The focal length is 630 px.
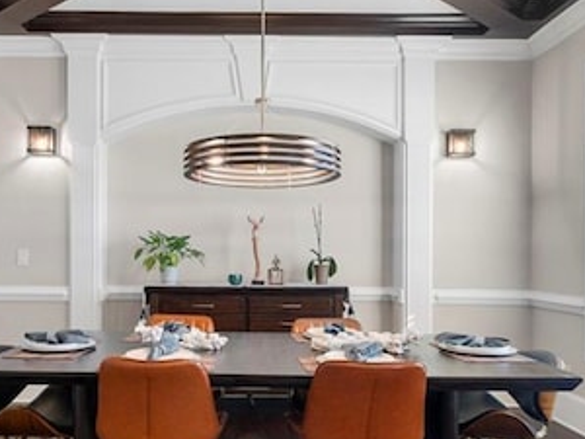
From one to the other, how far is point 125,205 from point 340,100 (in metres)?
1.93

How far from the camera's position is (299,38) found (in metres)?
4.84

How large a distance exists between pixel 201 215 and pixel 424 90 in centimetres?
203

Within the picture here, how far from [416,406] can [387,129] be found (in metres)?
2.98

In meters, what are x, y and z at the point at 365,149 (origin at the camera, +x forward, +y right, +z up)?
(5.18, 0.60, 0.59)

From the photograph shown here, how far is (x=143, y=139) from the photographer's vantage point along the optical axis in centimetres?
509

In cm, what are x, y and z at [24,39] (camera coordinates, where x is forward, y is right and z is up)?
(480, -209, 140)

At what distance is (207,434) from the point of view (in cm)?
238

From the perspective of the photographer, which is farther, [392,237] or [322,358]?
[392,237]

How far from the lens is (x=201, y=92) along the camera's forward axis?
4878 mm

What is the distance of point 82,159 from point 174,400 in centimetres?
304

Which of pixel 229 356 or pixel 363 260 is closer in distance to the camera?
pixel 229 356

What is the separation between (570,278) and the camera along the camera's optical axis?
14.4ft

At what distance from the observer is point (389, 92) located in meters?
4.93

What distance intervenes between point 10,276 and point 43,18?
1986mm

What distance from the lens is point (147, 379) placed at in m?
2.26

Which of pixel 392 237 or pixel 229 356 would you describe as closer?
pixel 229 356

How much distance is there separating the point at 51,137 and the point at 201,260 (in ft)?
4.92

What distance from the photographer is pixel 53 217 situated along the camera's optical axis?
4879 millimetres

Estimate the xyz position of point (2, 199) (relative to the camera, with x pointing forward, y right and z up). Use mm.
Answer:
(4866, -2261, 159)

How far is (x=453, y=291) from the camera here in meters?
4.99
